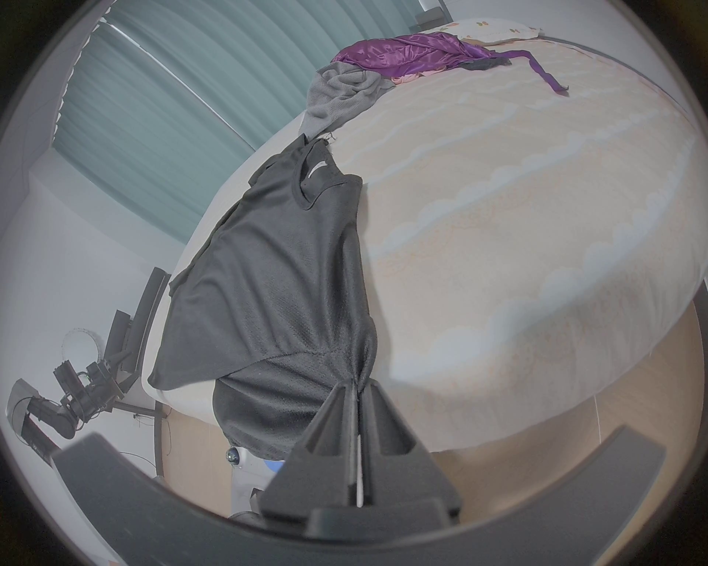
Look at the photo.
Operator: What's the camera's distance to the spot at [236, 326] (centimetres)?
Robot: about 16.1 cm
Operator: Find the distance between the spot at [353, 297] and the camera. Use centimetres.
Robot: about 10.7 cm
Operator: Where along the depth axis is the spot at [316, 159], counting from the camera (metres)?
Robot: about 0.236 m
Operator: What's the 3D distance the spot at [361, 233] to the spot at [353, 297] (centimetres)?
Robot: about 5.5 cm
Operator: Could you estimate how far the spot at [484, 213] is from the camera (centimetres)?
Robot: about 9.4 cm
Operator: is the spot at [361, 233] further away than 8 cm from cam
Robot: yes
